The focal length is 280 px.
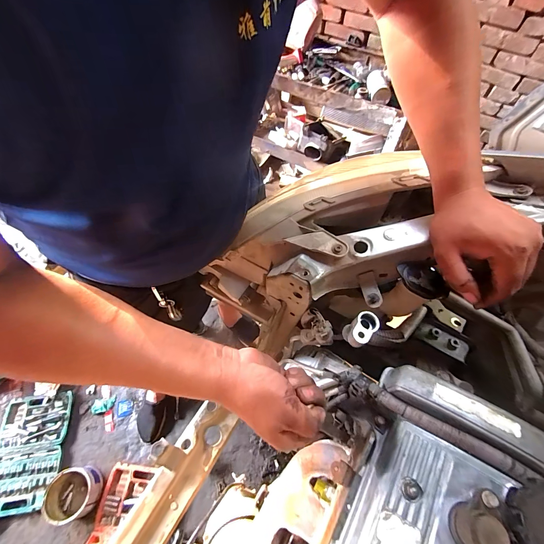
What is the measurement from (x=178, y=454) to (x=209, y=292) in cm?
43.4

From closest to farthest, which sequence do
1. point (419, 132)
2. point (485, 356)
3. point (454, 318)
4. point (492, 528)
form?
point (492, 528)
point (419, 132)
point (454, 318)
point (485, 356)

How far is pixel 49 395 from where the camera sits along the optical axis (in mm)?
1181

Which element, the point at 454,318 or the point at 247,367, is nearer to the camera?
the point at 247,367

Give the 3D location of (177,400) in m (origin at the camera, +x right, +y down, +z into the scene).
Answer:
(-0.397, 0.540, 1.193)

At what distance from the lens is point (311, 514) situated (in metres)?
0.387

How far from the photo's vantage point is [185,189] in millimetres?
261

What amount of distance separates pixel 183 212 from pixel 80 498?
128.9 cm

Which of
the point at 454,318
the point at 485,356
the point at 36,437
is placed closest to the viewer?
the point at 454,318

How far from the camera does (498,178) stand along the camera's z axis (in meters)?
0.409

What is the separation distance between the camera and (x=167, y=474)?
65.5cm

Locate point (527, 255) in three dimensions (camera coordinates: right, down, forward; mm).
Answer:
(258, -16, 286)

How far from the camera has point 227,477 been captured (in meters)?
1.072

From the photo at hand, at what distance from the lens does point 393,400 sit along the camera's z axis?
0.347 meters

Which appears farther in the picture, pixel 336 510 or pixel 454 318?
pixel 454 318

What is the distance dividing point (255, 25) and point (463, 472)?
44.7 cm

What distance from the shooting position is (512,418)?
12.10 inches

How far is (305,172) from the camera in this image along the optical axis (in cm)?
180.9

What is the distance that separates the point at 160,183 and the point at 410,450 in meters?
0.378

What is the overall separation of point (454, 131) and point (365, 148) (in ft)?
3.410

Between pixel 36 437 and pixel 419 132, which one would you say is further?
pixel 36 437

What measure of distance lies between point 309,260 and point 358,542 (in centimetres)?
30.7

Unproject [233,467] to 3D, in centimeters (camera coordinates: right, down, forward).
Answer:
(-15.0, 75.4, 109.6)
